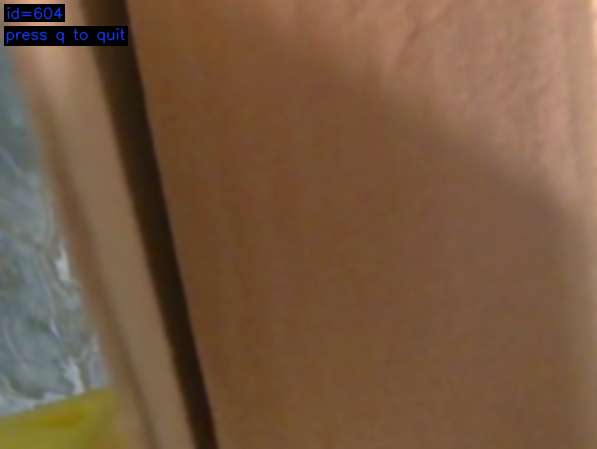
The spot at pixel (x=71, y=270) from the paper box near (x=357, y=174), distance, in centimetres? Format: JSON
{"estimate_cm": 14.0}
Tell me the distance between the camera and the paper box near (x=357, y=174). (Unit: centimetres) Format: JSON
{"estimate_cm": 6.5}
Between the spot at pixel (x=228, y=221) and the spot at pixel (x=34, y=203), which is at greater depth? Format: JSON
{"estimate": "spot at pixel (x=34, y=203)"}
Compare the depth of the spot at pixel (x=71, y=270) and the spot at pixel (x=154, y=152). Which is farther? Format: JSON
{"estimate": "spot at pixel (x=71, y=270)"}
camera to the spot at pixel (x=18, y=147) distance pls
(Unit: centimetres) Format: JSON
{"estimate_cm": 18.0}
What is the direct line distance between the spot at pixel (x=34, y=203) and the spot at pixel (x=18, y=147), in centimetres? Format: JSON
{"estimate_cm": 1.5}
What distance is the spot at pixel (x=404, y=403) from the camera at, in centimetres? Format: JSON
{"estimate_cm": 7.2}
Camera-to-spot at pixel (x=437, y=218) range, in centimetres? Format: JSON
{"estimate_cm": 6.5}
